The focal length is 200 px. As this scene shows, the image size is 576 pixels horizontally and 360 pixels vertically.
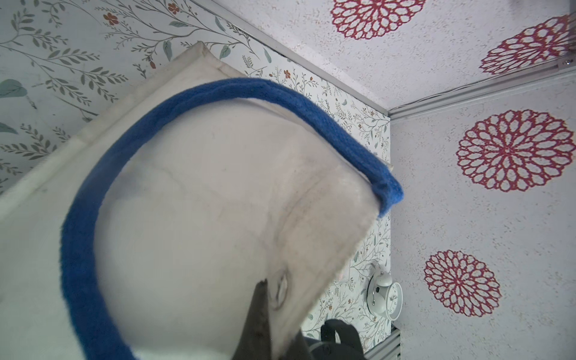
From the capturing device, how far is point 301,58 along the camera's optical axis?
493mm

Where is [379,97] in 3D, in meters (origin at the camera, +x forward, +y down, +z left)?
(0.685, -0.259, -0.360)

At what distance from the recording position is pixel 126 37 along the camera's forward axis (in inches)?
10.96

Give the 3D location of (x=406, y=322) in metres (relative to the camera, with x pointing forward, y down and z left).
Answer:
(0.709, 0.476, -0.471)

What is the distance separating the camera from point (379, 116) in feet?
2.245

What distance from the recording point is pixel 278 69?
42.7cm

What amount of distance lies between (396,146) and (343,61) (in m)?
0.424

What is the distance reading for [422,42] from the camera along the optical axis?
454mm

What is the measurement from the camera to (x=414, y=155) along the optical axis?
0.731 meters

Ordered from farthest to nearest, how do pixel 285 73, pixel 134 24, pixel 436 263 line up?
pixel 436 263 > pixel 285 73 > pixel 134 24

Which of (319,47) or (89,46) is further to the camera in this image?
(319,47)

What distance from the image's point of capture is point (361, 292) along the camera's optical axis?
0.604 m

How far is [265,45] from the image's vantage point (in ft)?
1.411

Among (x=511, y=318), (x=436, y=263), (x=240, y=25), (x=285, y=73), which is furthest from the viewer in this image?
(x=436, y=263)

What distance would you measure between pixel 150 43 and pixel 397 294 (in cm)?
86.0

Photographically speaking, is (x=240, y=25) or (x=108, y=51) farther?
(x=240, y=25)

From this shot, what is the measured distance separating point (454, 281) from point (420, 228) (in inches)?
6.44

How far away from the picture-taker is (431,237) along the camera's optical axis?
2.201 ft

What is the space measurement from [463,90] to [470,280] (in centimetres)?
52.8

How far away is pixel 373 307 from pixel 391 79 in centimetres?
63.9

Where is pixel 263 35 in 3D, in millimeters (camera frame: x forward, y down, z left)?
(425, -283, 23)

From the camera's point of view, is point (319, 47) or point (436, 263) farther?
point (436, 263)

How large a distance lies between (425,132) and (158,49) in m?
0.816
